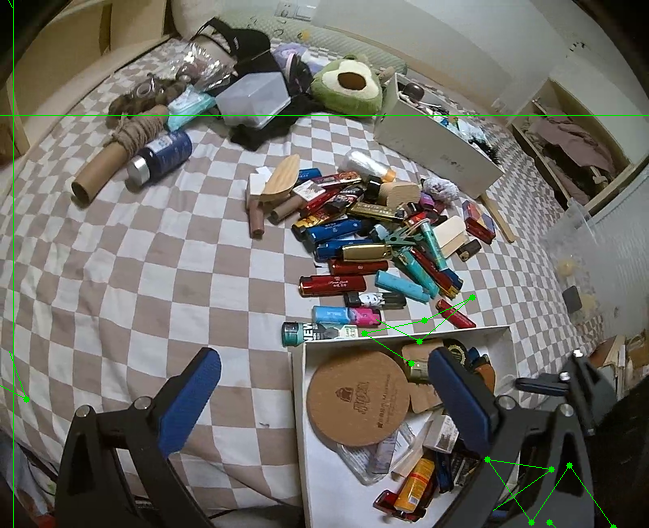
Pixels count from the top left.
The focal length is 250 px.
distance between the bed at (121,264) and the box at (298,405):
22.6 cm.
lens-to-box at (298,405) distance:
18.7 cm.
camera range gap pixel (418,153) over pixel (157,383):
29.4 cm.
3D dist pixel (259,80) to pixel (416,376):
46.7 cm.
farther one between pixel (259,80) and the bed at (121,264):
Pixel (259,80).
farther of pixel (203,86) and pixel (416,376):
Pixel (203,86).
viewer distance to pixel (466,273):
37.4 cm.
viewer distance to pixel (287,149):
37.0 cm.
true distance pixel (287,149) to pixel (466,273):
36.5 cm.
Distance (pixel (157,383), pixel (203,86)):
46.0 cm.
